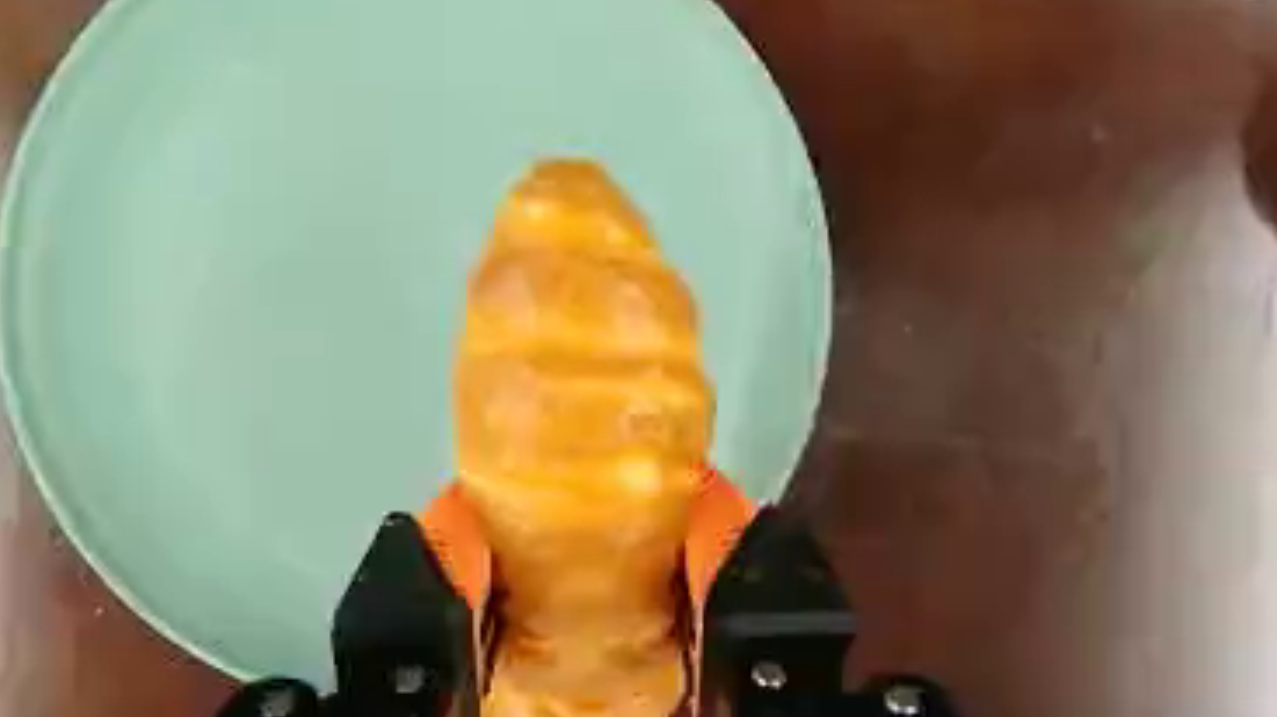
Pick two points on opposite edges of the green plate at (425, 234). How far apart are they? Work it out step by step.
Physical size: about 25.6 cm
Edge pixels: (9, 409), (773, 90)
Size in pixels = sqrt((773 - 9)^2 + (409 - 90)^2) = 828 px
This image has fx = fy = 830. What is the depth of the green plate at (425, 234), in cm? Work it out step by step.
Distance from the camera = focal length * physical size / size in pixels = 830 * 25.6 / 828 = 25.7 cm
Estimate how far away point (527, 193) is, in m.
0.16
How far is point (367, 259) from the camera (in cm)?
26.6
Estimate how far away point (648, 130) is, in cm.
26.0
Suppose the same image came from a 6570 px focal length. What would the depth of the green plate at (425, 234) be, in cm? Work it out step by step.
Distance from the camera = focal length * physical size / size in pixels = 6570 * 25.6 / 828 = 203.1 cm
